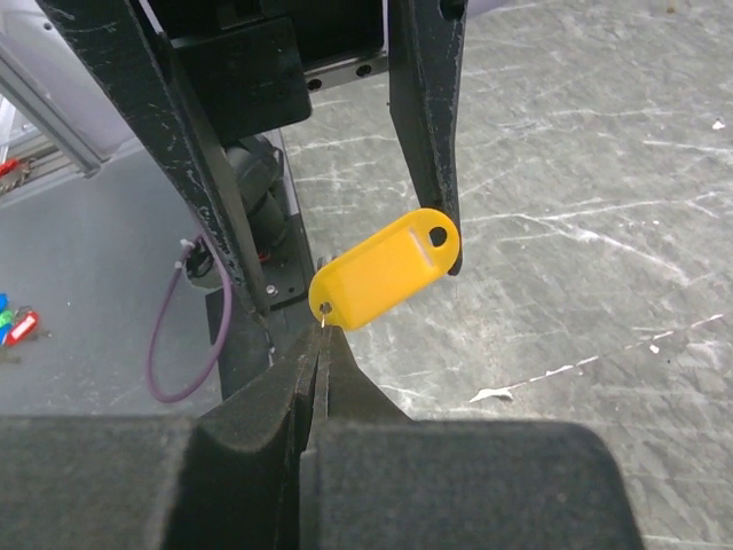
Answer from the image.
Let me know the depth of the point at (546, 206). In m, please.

approximately 0.510 m

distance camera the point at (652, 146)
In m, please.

approximately 0.516 m

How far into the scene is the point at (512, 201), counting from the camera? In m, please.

approximately 0.523 m

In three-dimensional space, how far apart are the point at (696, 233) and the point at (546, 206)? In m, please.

approximately 0.130 m

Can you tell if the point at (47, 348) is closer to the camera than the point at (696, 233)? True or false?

false

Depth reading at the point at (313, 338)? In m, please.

approximately 0.128 m

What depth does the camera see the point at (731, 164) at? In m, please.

approximately 0.484 m

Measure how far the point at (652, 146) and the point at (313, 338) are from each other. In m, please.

approximately 0.514 m

